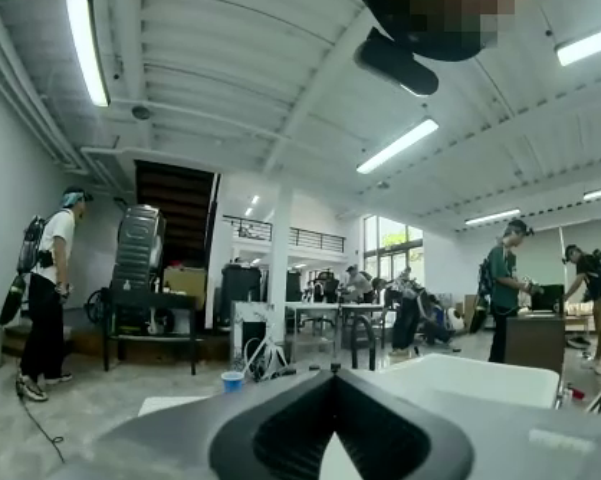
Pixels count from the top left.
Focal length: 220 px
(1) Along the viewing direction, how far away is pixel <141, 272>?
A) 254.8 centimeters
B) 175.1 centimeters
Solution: A
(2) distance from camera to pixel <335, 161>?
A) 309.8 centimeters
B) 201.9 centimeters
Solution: A
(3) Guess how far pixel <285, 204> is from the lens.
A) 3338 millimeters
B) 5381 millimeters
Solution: A
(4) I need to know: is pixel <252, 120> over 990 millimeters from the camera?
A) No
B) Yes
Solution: B
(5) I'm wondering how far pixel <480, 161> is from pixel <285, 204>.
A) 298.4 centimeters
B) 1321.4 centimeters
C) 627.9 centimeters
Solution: A
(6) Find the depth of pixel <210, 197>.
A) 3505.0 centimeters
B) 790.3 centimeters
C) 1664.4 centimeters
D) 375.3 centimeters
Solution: D
